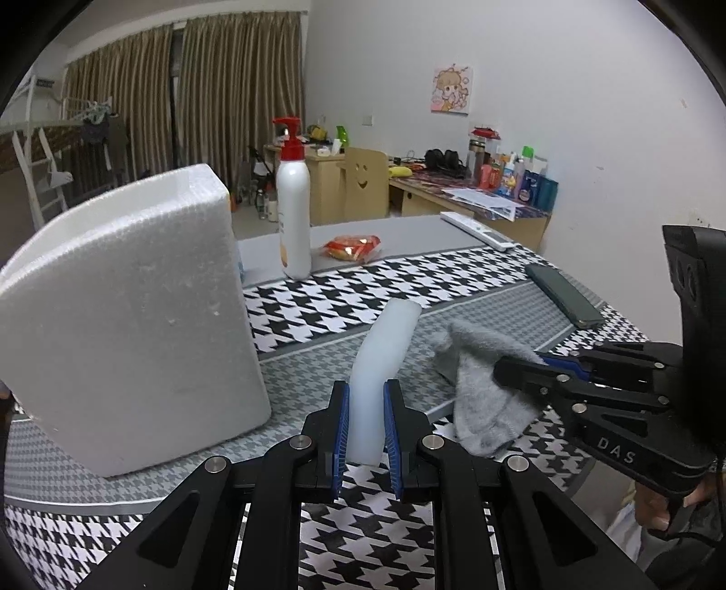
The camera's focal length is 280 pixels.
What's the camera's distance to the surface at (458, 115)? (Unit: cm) 113.1 cm
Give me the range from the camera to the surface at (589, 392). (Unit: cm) 9.5 cm
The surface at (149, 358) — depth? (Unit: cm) 9.9 cm
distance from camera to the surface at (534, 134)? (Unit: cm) 84.2 cm
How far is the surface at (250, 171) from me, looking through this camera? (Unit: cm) 265.2 cm
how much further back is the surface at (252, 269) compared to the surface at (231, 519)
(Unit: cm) 29.4 cm
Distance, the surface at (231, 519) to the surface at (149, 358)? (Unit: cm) 8.5 cm
